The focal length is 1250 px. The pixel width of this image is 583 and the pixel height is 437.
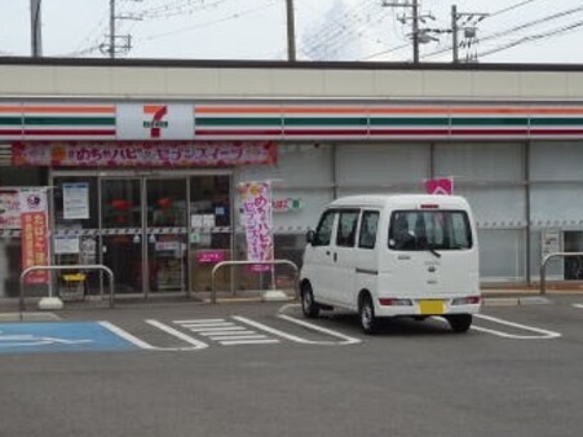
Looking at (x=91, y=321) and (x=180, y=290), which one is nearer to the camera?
(x=91, y=321)

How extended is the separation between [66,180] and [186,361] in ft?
28.1

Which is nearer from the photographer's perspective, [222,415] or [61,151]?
[222,415]

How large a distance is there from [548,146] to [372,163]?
148 inches

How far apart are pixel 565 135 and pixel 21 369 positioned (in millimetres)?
14132

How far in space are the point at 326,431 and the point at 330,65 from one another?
47.4ft

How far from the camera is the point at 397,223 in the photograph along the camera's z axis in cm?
1719

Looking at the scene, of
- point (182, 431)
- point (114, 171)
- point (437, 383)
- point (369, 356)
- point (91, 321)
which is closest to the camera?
point (182, 431)

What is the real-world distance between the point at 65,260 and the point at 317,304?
5.30 meters

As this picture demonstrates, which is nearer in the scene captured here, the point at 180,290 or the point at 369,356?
the point at 369,356

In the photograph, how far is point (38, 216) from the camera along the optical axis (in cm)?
2179

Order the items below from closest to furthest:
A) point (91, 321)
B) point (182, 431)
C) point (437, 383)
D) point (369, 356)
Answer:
point (182, 431) < point (437, 383) < point (369, 356) < point (91, 321)

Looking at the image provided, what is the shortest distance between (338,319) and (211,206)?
457 centimetres

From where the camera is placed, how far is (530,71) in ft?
81.0

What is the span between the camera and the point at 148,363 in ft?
47.1

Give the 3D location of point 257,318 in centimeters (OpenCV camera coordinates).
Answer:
(-53, 158, 1961)

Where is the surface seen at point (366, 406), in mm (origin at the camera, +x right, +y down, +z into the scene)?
(677, 1697, 11197)

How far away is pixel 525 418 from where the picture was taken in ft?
34.6

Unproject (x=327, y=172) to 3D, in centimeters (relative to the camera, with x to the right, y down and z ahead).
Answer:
(70, -88, 2401)

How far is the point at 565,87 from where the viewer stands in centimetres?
2485

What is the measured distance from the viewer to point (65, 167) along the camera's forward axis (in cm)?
2239

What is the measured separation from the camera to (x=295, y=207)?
23.7m

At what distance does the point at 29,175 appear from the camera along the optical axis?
2238 cm
